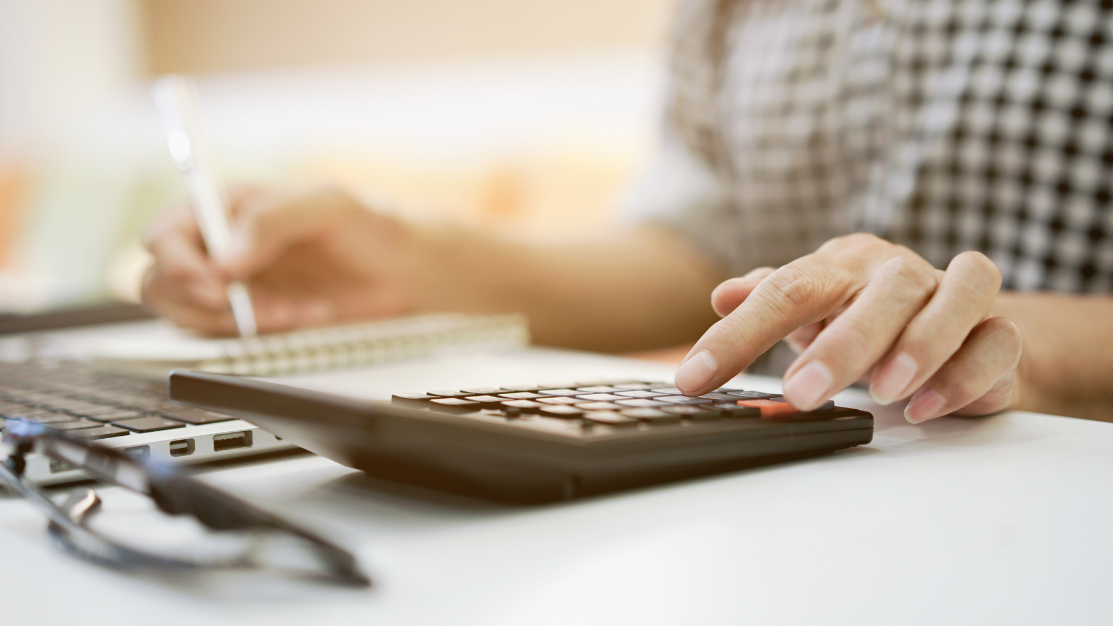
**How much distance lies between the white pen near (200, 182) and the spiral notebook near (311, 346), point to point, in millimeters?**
163

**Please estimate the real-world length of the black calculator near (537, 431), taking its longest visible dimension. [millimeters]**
151

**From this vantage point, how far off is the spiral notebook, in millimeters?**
426

